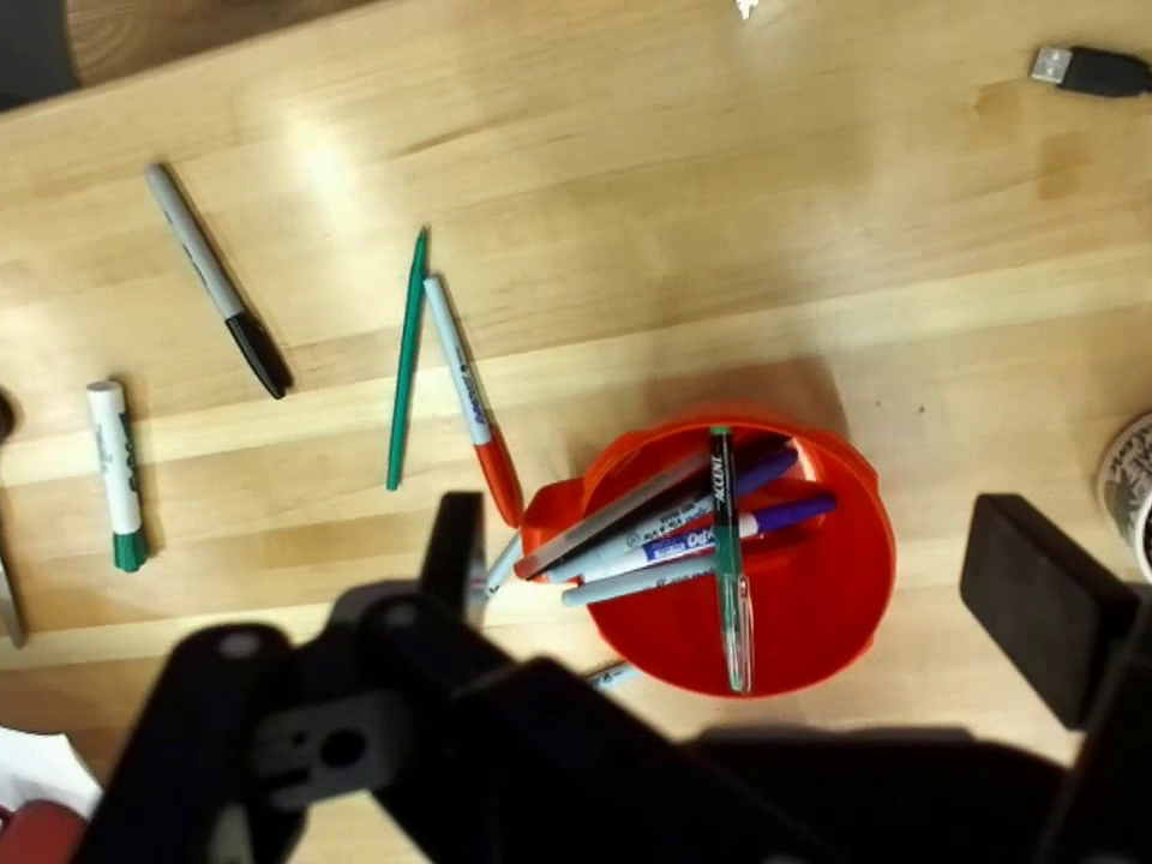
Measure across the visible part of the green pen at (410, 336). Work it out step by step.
True size ≈ 14.5 cm
Endpoints: (391, 490), (424, 227)
Size in pixels = sqrt((424 - 391)^2 + (490 - 227)^2) = 265 px
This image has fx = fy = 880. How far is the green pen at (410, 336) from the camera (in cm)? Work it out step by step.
Distance from the camera = focal length * true size / size in pixels = 880 * 14.5 / 265 = 48.2 cm
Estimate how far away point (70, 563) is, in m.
0.56
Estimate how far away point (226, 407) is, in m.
0.50
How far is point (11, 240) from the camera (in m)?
0.48
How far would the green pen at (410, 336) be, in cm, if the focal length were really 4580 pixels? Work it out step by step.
Distance from the camera = focal length * true size / size in pixels = 4580 * 14.5 / 265 = 250.6 cm
